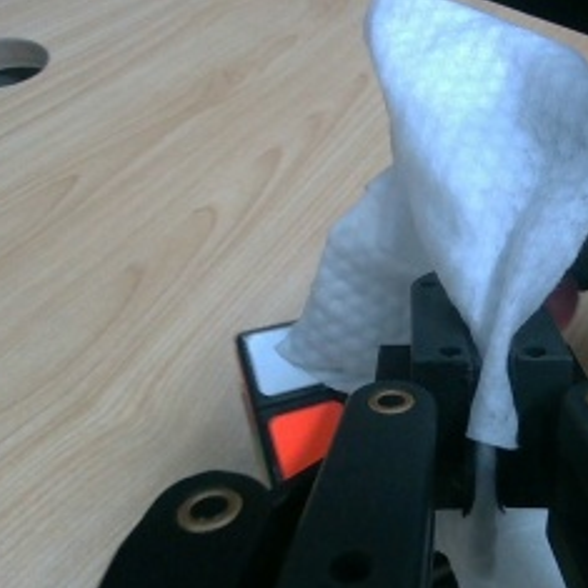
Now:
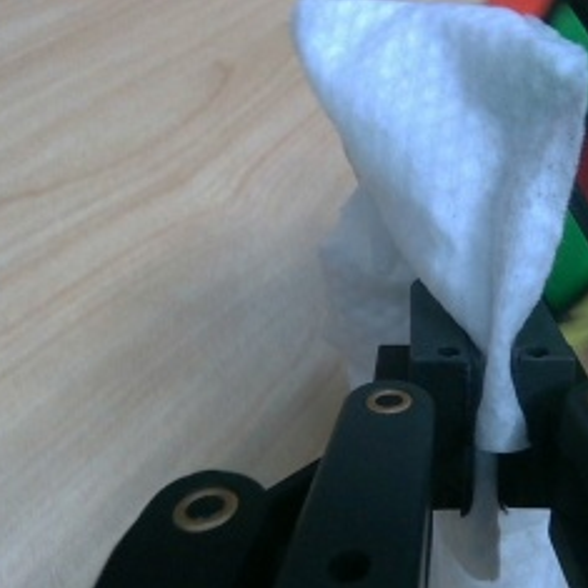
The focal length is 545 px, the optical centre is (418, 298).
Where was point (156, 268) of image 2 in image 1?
[60, 502]
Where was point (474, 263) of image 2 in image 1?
moved
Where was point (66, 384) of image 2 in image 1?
out of view
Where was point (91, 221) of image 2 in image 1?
[3, 460]
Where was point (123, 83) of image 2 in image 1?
[42, 305]
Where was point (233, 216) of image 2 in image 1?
[136, 432]
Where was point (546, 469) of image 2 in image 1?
on the gripper
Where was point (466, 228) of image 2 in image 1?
moved
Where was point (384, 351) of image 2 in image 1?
on the gripper
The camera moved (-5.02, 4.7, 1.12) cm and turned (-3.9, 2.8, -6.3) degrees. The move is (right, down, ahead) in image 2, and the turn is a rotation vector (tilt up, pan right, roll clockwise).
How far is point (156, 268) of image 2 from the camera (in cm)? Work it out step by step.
Same point in image 1: (60, 502)
Lens distortion: small
Without the rotation = (60, 502) rotated by (3.9, -2.8, 6.3) degrees = (10, 425)
Disparity in y = 425 - 268 = 157 px
Pixels from centre = 425 - 298 = 127 px
Depth = (focal length × move down - pixels from centre × move ahead) / disparity = (545 × 4.7 - 127 × 1.12) / 157 = (2561.5 - 142.24) / 157 = 2419.26 / 157 = 15.4 cm
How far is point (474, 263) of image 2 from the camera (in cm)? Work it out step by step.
Same point in image 1: it moved, so can't triangulate
Estimated depth ≈ 8.5 cm
